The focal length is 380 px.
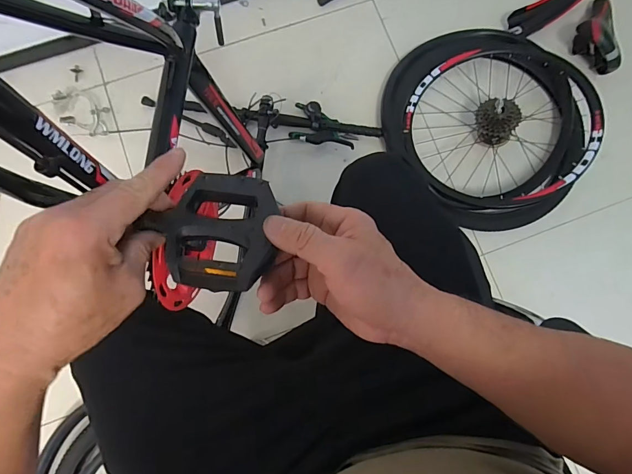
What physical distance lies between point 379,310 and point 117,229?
183mm

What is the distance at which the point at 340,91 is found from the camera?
1.030 m

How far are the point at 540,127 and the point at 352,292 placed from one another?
99.5 centimetres

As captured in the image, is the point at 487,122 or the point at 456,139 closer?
the point at 487,122

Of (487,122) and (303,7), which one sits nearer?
(487,122)

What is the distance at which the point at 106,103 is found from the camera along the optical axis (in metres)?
1.020

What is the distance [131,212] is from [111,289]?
5.1cm

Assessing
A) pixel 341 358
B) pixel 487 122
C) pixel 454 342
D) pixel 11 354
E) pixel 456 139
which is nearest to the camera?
pixel 11 354

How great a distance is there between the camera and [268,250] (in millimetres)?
288

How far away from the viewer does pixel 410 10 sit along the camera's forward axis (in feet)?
3.443

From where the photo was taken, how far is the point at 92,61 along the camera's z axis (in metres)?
1.026

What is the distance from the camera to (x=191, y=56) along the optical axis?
0.486m

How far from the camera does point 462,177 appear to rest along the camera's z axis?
937 millimetres

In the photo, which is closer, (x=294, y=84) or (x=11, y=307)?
(x=11, y=307)

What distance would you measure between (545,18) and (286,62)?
71.5 cm

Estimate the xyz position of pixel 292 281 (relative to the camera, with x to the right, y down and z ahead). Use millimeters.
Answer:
(-20, 38, 328)

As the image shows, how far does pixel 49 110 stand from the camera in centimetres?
97.4

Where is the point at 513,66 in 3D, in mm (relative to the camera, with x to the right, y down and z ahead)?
(504, -434, 941)

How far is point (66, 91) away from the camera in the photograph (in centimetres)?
99.3

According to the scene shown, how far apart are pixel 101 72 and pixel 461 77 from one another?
3.164ft

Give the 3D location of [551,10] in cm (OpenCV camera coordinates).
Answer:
(64.1, -61.4, 99.4)

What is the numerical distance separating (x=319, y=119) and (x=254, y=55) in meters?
0.270

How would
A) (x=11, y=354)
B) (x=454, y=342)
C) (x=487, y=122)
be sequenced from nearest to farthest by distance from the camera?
(x=11, y=354), (x=454, y=342), (x=487, y=122)
